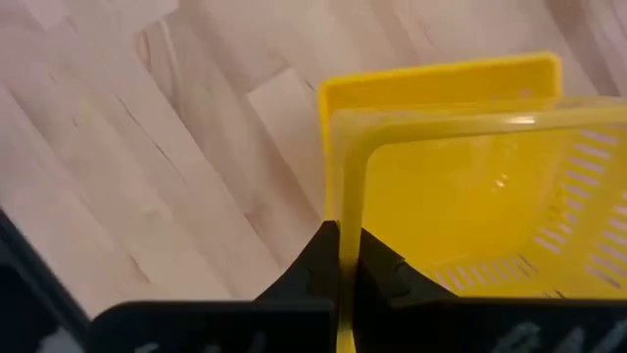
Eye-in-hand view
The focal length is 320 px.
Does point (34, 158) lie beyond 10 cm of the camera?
yes
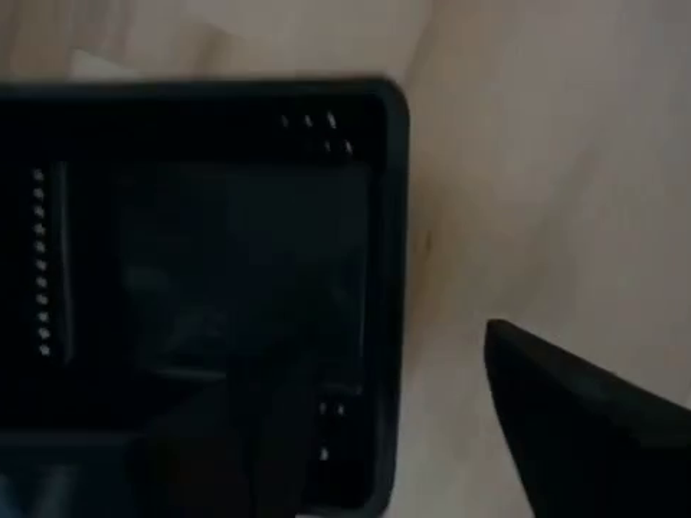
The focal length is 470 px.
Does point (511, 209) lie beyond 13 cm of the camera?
yes
